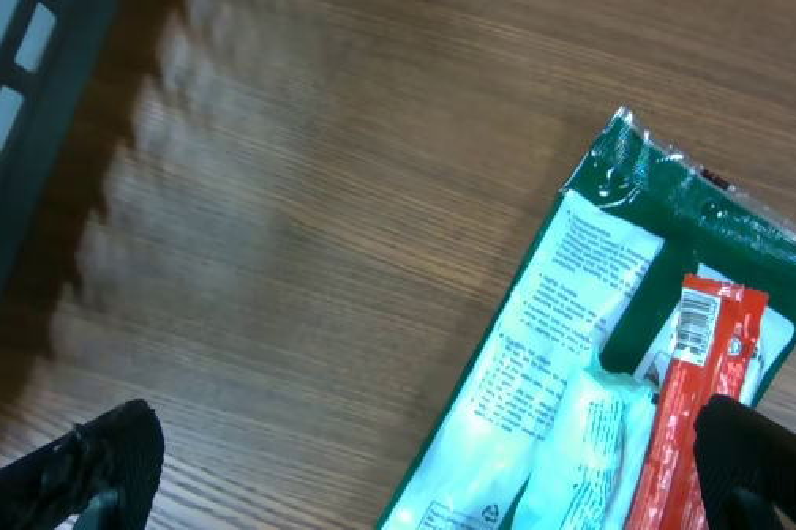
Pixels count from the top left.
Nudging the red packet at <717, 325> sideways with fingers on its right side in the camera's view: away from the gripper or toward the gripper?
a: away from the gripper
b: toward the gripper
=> b
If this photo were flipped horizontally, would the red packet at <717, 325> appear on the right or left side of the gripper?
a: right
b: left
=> b
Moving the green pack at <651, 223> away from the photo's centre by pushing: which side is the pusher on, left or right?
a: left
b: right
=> a
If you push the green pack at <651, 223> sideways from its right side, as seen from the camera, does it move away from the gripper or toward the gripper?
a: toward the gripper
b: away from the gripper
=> a
